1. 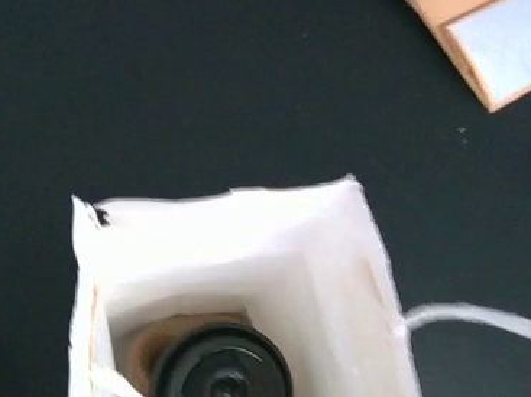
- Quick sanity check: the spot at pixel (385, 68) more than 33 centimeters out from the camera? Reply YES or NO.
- YES.
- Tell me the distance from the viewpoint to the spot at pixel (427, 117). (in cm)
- 63 centimeters.
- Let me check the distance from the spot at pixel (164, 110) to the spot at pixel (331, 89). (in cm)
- 18 centimeters.
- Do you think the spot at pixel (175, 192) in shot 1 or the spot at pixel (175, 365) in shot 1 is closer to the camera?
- The spot at pixel (175, 365) in shot 1.
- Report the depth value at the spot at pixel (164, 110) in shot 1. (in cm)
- 56 centimeters.
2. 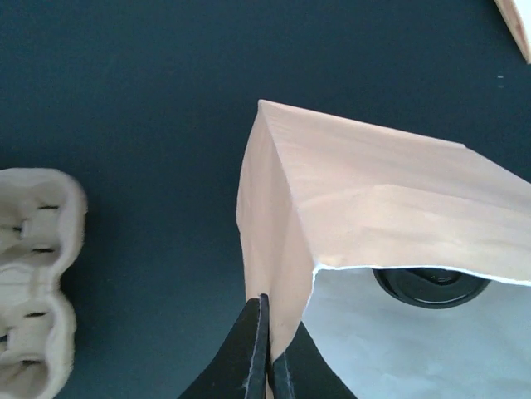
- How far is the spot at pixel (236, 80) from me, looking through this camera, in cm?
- 40 centimeters.
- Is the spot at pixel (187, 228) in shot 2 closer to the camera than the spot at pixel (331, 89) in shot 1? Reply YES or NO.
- YES.
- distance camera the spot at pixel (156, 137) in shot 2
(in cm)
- 38 centimeters.
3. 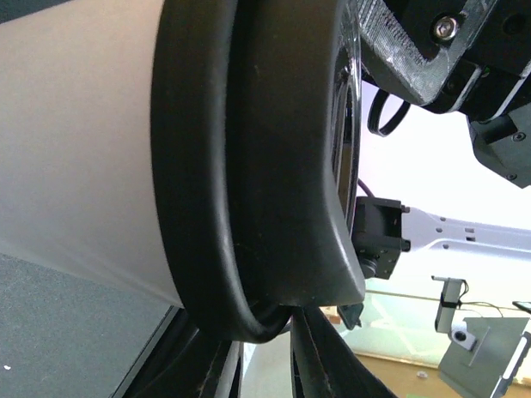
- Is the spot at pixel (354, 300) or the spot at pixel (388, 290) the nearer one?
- The spot at pixel (354, 300).
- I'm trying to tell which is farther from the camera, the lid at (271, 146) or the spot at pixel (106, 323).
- The spot at pixel (106, 323).
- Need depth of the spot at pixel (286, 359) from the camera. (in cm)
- 54 centimeters.
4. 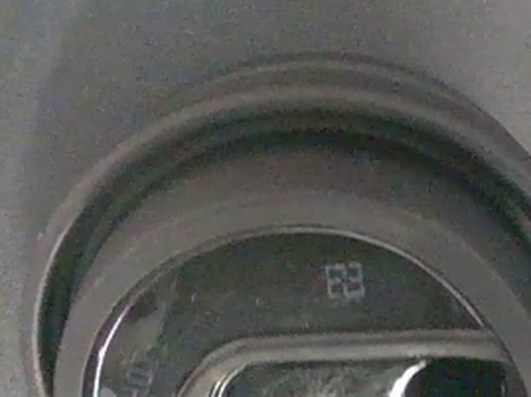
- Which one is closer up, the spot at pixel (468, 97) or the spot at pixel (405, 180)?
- The spot at pixel (405, 180).
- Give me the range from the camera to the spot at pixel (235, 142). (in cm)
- 11 centimeters.
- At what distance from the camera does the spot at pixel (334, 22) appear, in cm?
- 13 centimeters.
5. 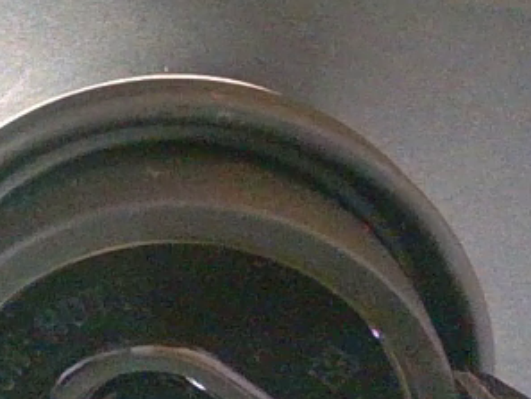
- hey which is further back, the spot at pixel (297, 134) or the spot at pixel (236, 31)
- The spot at pixel (236, 31).
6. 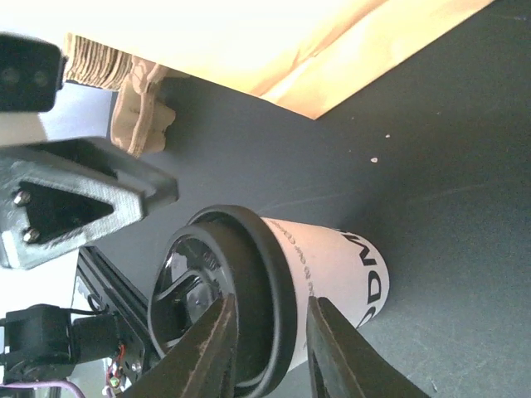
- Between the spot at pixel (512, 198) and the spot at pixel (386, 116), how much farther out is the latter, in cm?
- 5 centimeters.
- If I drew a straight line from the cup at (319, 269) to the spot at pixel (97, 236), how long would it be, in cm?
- 12 centimeters.
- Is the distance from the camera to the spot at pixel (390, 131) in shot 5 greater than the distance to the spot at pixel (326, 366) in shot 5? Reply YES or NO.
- YES.
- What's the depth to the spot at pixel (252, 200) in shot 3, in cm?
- 5 centimeters.
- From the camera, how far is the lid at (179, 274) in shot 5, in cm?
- 8 centimeters.
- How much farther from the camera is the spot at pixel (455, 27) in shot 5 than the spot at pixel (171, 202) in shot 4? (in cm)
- 10 centimeters.
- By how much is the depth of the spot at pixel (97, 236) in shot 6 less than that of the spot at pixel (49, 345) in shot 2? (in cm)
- 11 centimeters.
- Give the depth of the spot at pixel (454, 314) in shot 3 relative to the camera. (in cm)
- 81 centimeters.
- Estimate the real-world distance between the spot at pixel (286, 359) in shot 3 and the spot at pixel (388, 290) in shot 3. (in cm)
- 270 centimeters.
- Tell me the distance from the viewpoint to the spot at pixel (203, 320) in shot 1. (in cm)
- 43 centimeters.
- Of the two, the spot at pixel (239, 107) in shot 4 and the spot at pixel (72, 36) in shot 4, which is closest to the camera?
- The spot at pixel (239, 107) in shot 4.
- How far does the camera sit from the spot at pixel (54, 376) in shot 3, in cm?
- 15 centimeters.
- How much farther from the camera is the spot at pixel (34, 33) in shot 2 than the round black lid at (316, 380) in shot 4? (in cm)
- 29 centimeters.
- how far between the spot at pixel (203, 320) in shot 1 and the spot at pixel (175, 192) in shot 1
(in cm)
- 14 centimeters.
